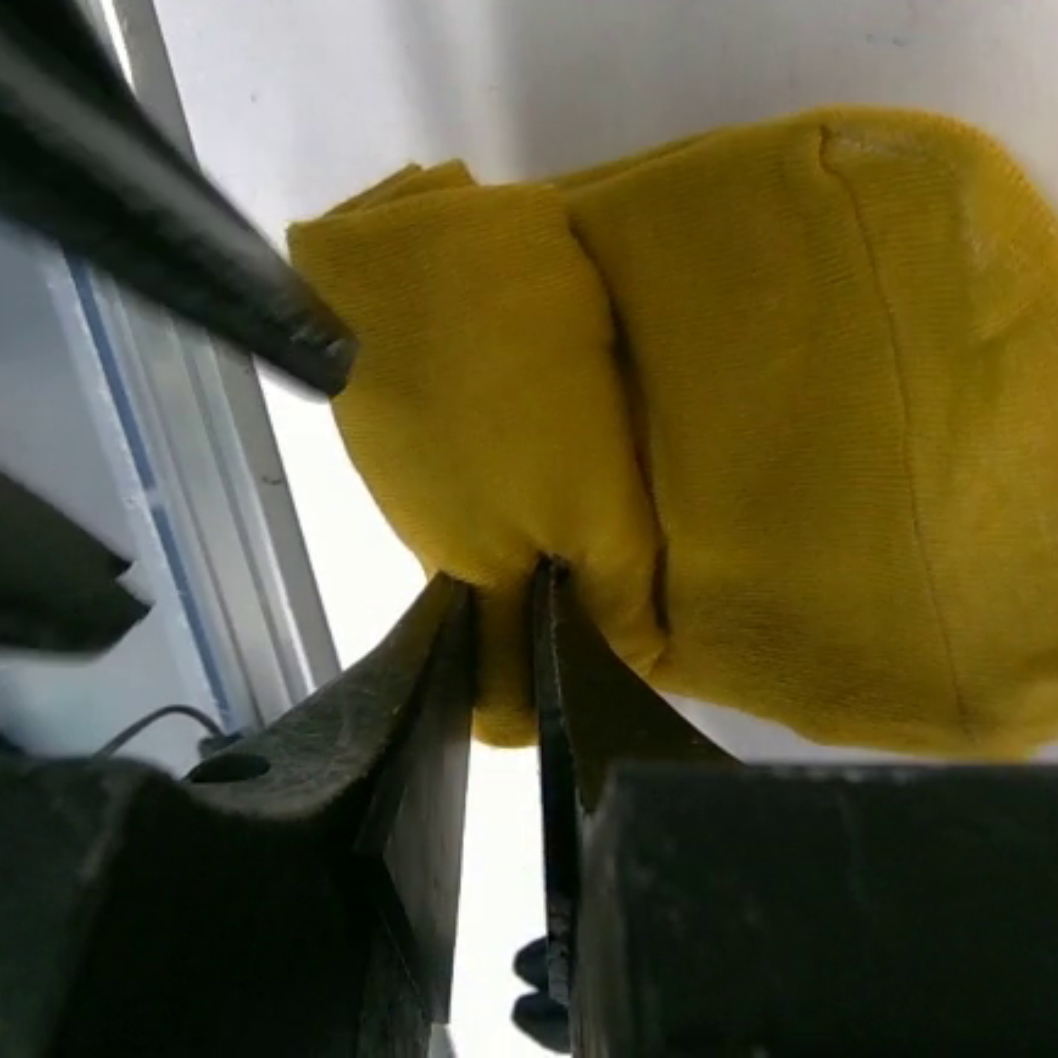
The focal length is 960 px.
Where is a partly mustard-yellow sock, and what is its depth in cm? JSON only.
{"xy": [903, 474], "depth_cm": 10.9}
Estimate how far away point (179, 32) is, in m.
0.200
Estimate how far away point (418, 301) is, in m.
0.121
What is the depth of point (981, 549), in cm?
10.6
